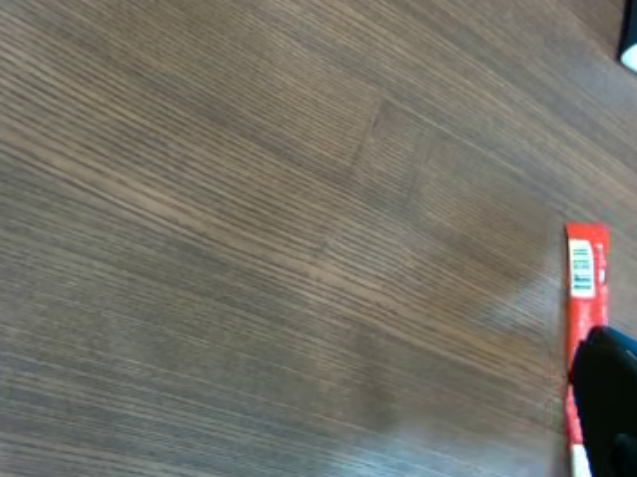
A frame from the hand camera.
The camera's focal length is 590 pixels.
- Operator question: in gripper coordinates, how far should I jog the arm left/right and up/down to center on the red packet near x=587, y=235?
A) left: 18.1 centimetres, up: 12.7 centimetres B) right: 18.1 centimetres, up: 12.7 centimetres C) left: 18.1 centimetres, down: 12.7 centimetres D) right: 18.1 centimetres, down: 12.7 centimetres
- D
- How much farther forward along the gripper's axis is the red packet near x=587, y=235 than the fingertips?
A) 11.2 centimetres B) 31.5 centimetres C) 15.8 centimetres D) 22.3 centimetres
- D
